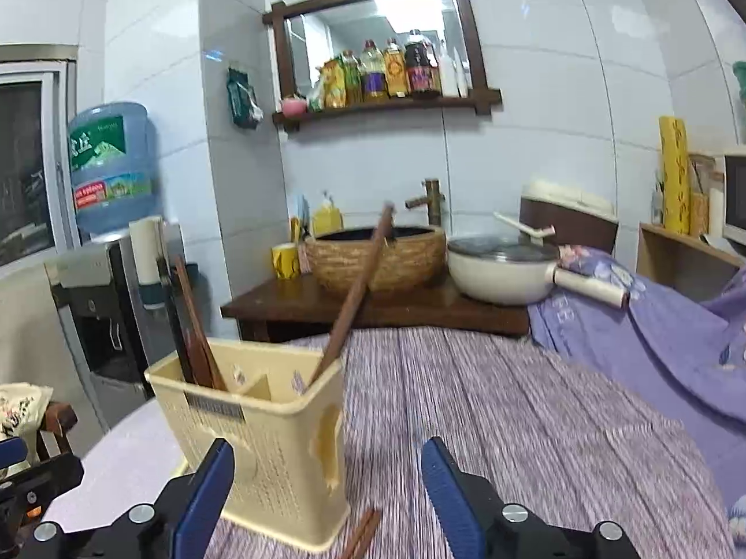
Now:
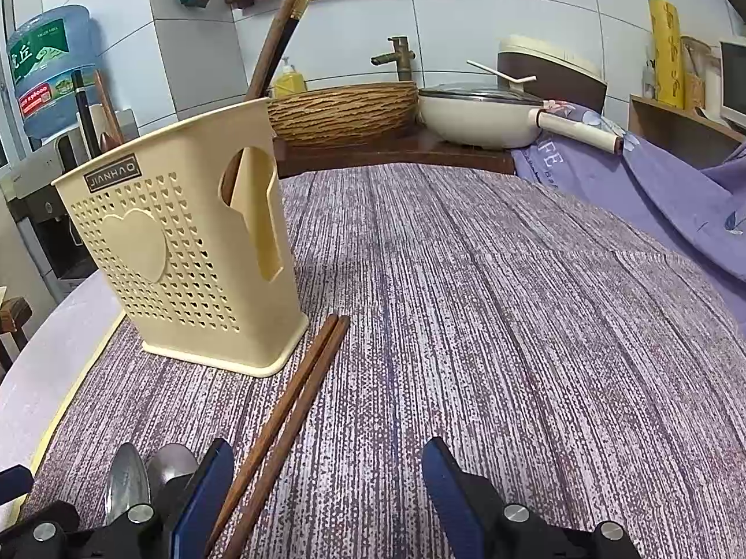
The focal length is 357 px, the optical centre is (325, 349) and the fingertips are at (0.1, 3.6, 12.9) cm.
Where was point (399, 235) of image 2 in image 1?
[425, 425]
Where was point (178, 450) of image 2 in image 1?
out of view
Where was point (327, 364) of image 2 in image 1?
[365, 548]
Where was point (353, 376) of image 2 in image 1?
out of view
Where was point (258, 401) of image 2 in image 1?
out of view
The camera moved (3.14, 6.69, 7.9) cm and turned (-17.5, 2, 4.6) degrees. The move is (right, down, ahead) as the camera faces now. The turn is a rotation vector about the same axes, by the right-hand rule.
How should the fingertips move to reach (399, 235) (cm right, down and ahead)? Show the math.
Same point in image 1: (425, 425)
Lens distortion: too large to triangulate
Depth ≈ 33.5 cm
Right of the camera ≈ 7.3 cm
Down from the camera ≈ -11.2 cm
Offset = (right, down, depth) − fingertips = (7.3, -11.2, 33.5) − (0.1, 3.6, 12.9) = (7.2, -14.8, 20.6) cm
Between the fingers? no
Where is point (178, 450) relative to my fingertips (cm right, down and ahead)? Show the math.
Same point in image 1: out of view, so can't triangulate
Depth ≈ 17.8 cm
Right of the camera ≈ -8.1 cm
Down from the camera ≈ 5.6 cm
Offset = (right, down, depth) − fingertips = (-8.1, 5.6, 17.8) − (0.1, 3.6, 12.9) = (-8.2, 2.0, 4.9) cm
Between the fingers? no
